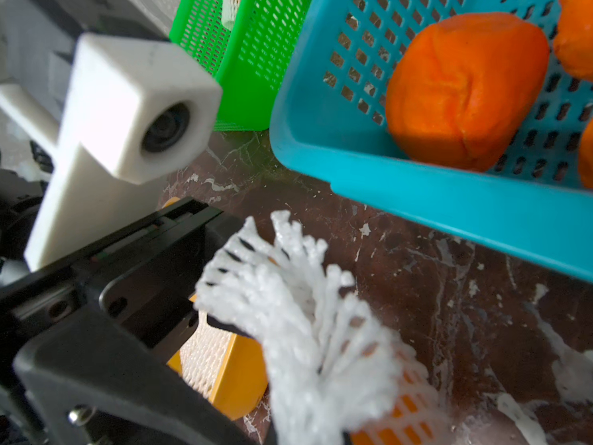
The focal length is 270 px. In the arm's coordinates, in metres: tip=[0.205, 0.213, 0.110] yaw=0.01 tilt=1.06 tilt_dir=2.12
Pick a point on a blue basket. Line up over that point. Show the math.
Blue basket: at (524, 209)
Where the gripper would land: (417, 363)
Offset right in the image ≈ 0.071 m
Offset up in the image ≈ 0.038 m
Image right, in the arm's axes = (cos(yaw), sin(yaw)) = (cos(0.01), sin(0.01)) = (1.000, 0.010)
Image up, in the arm's axes = (-sin(yaw), cos(yaw)) = (-0.010, 1.000)
Move = offset right * image right + offset up * image up = 0.071 * (1.000, 0.010) + 0.038 * (-0.010, 1.000) = (0.071, 0.039) m
New position = tip + move = (0.205, 0.213) + (0.071, 0.039) = (0.276, 0.252) m
Distance to move = sqrt(0.071^2 + 0.039^2) = 0.081 m
Lined up already (within 0.02 m)? 0.081 >= 0.02, so no
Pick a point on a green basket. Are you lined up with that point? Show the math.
Green basket: at (245, 56)
Where the gripper would land: (417, 363)
Offset right in the image ≈ -0.100 m
Offset up in the image ≈ 0.250 m
Image right, in the arm's axes = (cos(yaw), sin(yaw)) = (cos(0.01), sin(0.01)) = (1.000, 0.010)
Image up, in the arm's axes = (-sin(yaw), cos(yaw)) = (-0.010, 1.000)
Move = offset right * image right + offset up * image up = -0.100 * (1.000, 0.010) + 0.250 * (-0.010, 1.000) = (-0.103, 0.249) m
New position = tip + move = (0.205, 0.213) + (-0.103, 0.249) = (0.102, 0.462) m
Distance to move = sqrt((-0.103)^2 + 0.249^2) = 0.269 m
Lined up (within 0.02 m)? 0.269 >= 0.02, so no
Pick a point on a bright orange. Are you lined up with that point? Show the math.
Bright orange: at (468, 76)
Where the gripper would land: (417, 363)
Offset right in the image ≈ 0.065 m
Offset up in the image ≈ 0.110 m
Image right, in the arm's axes = (cos(yaw), sin(yaw)) = (cos(0.01), sin(0.01)) = (1.000, 0.010)
Image up, in the arm's axes = (-sin(yaw), cos(yaw)) = (-0.010, 1.000)
Move = offset right * image right + offset up * image up = 0.065 * (1.000, 0.010) + 0.110 * (-0.010, 1.000) = (0.064, 0.111) m
New position = tip + move = (0.205, 0.213) + (0.064, 0.111) = (0.269, 0.324) m
Distance to move = sqrt(0.064^2 + 0.111^2) = 0.128 m
Lined up (within 0.02 m)? 0.128 >= 0.02, so no
